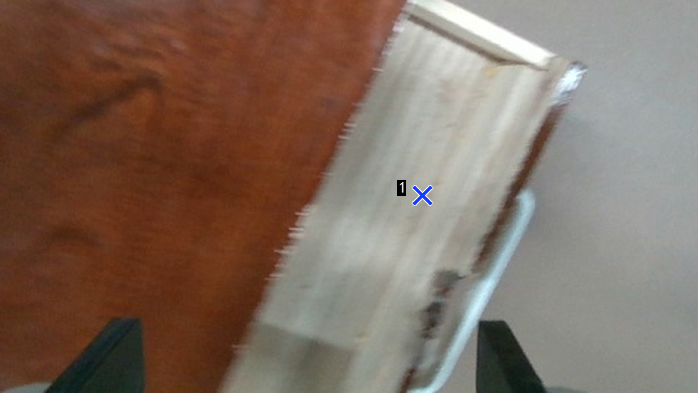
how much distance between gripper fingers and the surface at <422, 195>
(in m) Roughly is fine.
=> 0.25 meters.
